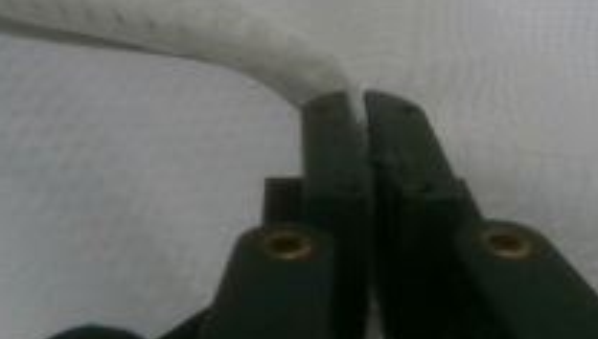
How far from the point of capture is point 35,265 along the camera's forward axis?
18.6cm

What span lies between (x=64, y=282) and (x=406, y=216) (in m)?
0.139

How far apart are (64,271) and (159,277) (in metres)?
0.027

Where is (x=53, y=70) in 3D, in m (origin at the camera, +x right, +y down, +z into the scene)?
(-0.080, -0.032, 0.200)

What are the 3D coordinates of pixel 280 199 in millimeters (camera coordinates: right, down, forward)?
(-3, 4, 89)

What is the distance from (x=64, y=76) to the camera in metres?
0.200

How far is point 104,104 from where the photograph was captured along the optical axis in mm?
202

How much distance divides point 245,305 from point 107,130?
0.499 feet

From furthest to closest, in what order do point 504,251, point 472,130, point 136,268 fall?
point 472,130
point 136,268
point 504,251

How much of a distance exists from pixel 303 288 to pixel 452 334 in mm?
21

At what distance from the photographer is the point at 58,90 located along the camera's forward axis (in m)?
0.199

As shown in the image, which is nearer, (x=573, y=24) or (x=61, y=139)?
(x=61, y=139)

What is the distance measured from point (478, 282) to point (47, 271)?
15.3 centimetres

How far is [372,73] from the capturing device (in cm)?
23.8

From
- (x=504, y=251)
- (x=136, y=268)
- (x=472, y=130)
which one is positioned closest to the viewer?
(x=504, y=251)

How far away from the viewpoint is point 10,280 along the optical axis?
7.23 inches

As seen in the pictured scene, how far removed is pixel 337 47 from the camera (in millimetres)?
240

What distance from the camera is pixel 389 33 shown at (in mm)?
248

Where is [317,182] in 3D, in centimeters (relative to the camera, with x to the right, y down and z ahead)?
(0.2, 0.2, 8.2)

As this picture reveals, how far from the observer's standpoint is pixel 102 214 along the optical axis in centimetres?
19.5

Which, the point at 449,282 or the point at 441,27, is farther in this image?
the point at 441,27

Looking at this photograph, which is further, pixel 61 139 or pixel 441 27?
pixel 441 27

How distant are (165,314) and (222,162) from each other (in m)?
0.051
